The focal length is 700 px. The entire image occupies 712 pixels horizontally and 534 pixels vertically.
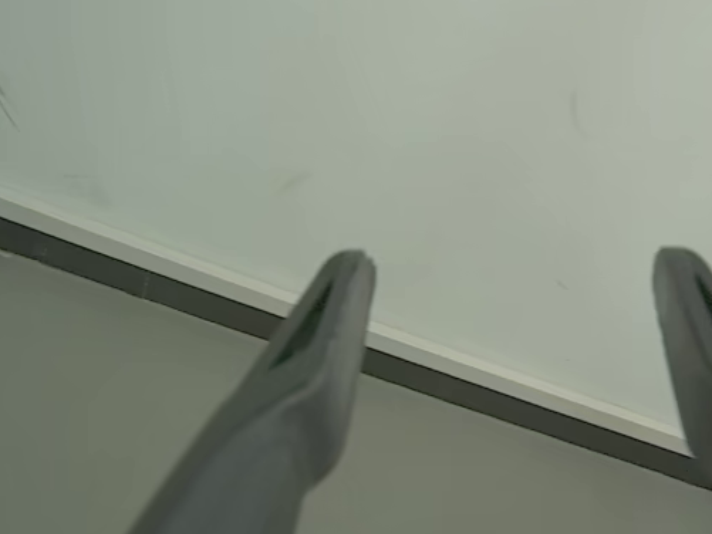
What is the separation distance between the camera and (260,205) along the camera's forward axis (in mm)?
697

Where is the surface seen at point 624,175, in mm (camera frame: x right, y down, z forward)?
(243, -83, 593)

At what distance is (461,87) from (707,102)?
0.693 ft

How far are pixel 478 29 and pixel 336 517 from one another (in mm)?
447

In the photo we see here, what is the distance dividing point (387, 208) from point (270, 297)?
0.542 feet

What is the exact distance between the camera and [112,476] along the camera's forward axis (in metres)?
0.635

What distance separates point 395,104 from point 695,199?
288 mm

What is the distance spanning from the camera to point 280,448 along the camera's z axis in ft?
0.262

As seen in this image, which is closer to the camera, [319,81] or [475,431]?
[319,81]

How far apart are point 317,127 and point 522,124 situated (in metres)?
0.183

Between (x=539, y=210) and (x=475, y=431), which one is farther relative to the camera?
(x=475, y=431)

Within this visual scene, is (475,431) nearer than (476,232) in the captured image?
No

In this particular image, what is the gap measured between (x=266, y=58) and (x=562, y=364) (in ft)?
1.426

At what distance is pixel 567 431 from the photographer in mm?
785

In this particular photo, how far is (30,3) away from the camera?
62.5 cm

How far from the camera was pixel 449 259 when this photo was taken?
688 millimetres

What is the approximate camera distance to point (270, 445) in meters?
0.079

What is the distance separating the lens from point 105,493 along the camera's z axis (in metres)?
0.622

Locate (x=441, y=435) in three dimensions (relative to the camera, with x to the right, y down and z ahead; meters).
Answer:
(0.094, 0.180, 0.757)

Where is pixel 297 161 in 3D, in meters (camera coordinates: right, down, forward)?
(-0.051, -0.099, 0.659)

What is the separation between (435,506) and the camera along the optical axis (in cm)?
68.8
